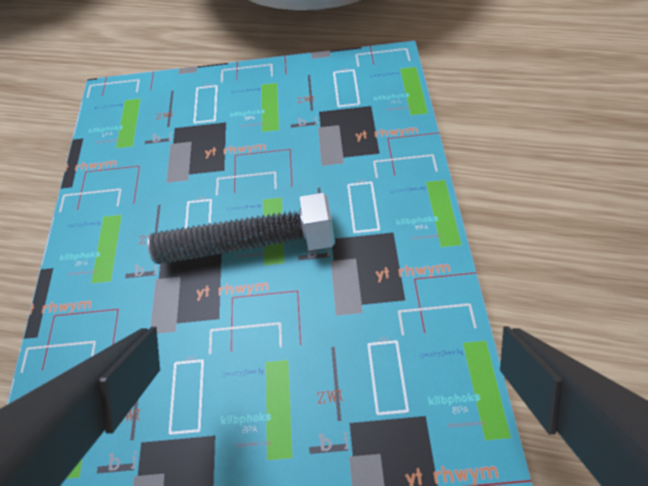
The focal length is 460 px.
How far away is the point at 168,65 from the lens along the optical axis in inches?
9.45

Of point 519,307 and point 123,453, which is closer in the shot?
point 123,453

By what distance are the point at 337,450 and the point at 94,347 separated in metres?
0.089

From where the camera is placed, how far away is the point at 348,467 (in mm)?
133

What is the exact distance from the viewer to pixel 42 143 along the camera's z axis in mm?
220

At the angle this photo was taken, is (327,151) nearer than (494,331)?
No

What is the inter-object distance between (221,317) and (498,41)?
0.192m

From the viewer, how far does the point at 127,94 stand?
21.5 cm

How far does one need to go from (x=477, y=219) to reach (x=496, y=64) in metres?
0.091

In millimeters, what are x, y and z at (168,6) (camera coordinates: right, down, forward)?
(-90, -137, 264)

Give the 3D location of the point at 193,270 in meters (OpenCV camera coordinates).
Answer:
(-0.048, 0.010, 0.167)

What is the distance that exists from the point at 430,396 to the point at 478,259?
59 mm

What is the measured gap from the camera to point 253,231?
15.7cm

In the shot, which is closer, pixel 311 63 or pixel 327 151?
pixel 327 151

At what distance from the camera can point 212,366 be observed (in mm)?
150

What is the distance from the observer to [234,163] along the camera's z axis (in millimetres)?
190

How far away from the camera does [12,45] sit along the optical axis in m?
0.258
